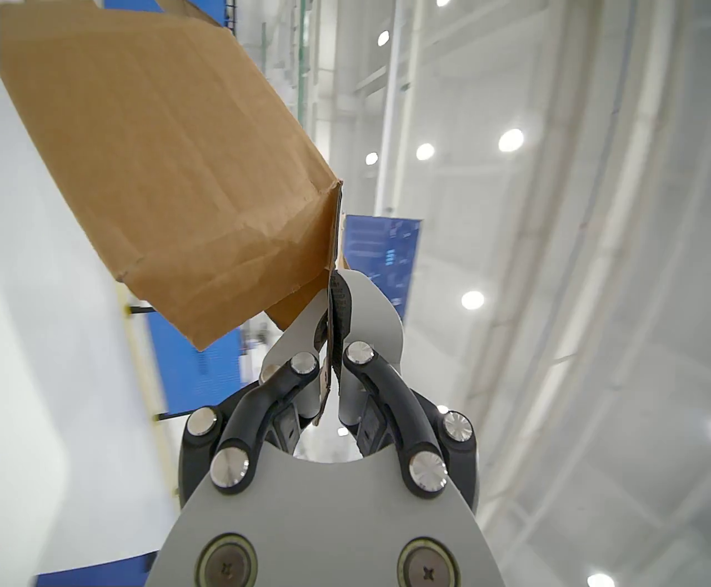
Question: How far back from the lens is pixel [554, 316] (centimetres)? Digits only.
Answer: 330.8

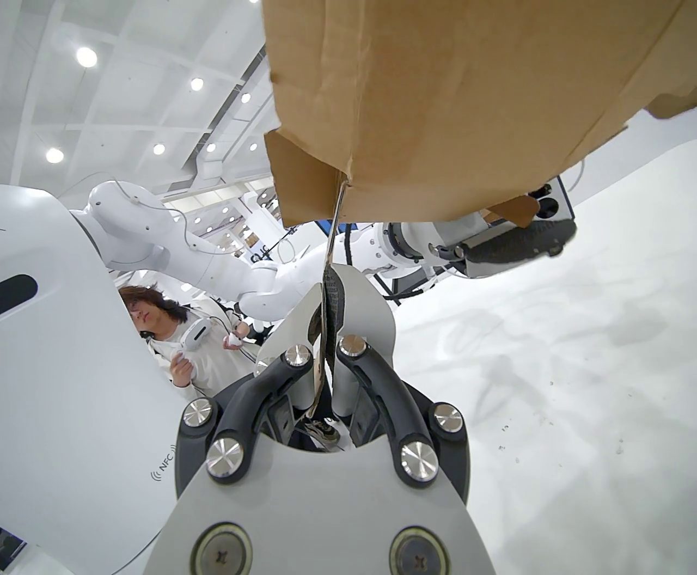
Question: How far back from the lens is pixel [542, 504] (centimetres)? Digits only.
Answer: 18.5

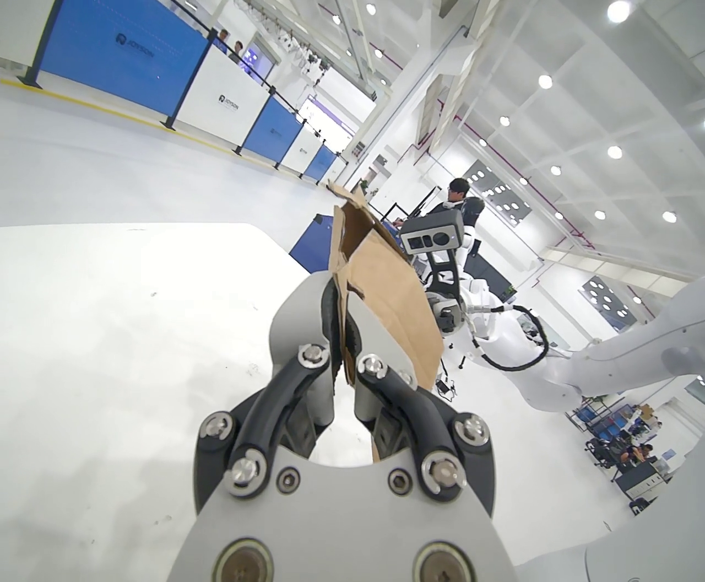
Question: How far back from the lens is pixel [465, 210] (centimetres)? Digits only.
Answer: 213.9

